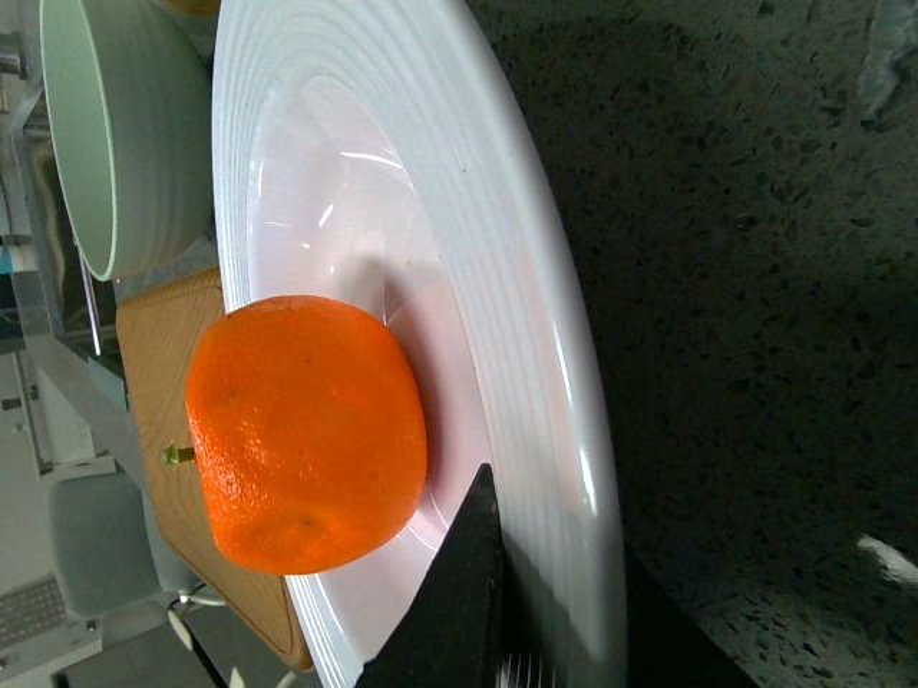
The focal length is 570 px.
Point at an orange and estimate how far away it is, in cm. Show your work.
Position in the image: (304, 402)
Endpoints: (281, 297), (335, 567)
Span in the image = sqrt((335 - 281)**2 + (567 - 297)**2) = 275 px
Physical span ~ 6.8 cm
Depth = focal length * physical span / span in the image = 570 * 6.8 / 275 = 14.1 cm
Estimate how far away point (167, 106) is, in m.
0.23
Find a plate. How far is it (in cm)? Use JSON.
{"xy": [428, 156], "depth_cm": 7.5}
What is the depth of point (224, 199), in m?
0.20
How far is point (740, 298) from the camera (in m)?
0.10
